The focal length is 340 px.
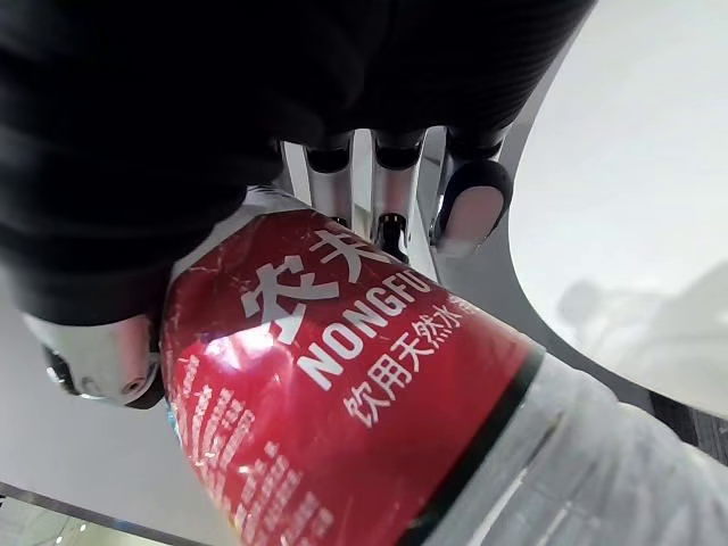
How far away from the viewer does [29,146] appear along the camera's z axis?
0.137 feet

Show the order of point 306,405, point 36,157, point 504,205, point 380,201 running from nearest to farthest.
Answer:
point 36,157, point 306,405, point 504,205, point 380,201

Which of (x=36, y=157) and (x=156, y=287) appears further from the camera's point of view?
(x=156, y=287)

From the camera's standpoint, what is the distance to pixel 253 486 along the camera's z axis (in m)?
0.06

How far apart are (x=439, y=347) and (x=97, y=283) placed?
6.4 cm

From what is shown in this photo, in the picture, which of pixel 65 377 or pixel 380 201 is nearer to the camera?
pixel 65 377

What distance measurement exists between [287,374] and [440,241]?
0.261 ft

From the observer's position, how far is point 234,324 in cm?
7.3

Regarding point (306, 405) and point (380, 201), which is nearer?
point (306, 405)

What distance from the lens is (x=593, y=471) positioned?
56 millimetres

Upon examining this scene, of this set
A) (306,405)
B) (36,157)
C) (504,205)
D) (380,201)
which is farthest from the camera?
(380,201)

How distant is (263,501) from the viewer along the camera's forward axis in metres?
0.06

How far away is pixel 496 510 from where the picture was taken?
0.179ft

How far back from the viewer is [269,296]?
7.4cm

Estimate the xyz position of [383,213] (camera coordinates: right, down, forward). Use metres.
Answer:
(0.013, -0.029, 0.140)

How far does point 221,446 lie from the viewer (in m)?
0.07

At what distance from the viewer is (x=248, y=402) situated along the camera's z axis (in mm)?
67

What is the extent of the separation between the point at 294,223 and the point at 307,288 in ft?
0.06

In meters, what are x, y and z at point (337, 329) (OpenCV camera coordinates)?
(-0.003, 0.009, 0.069)

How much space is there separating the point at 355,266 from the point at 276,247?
19mm

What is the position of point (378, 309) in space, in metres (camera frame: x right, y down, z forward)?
(0.005, 0.005, 0.071)
